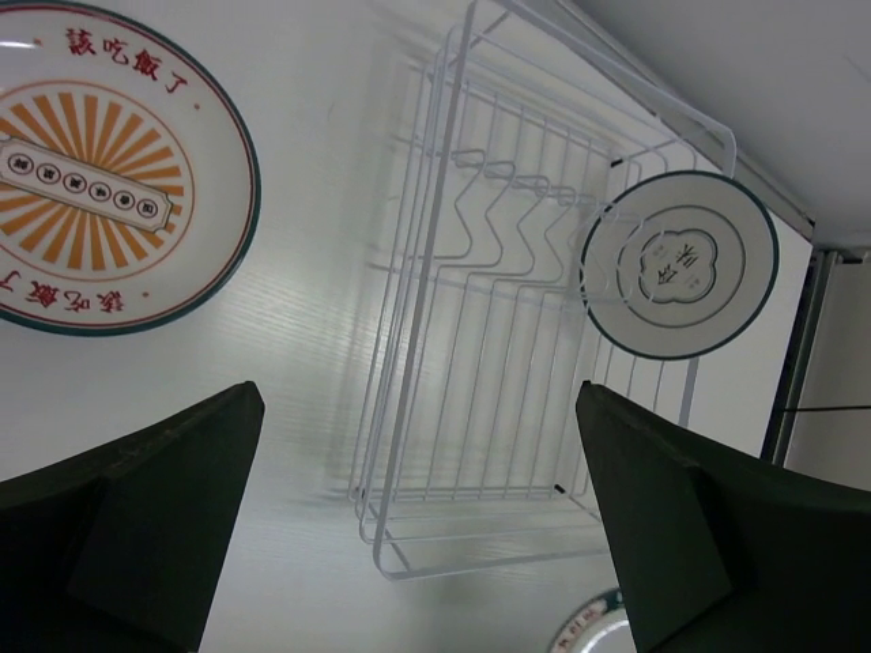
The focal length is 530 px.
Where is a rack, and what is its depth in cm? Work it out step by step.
Position in the image: (470, 479)
Edge pixels: (491, 566), (586, 47)
Span in the image = √((586 - 491)² + (566 - 47)²) = 528 px
Real span ≈ 54.2 cm
Distance from the camera = focal length × real span / span in the image = 530 × 54.2 / 528 = 54.4 cm
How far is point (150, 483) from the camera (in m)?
0.091
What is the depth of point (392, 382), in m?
0.467
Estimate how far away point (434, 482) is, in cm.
50.0
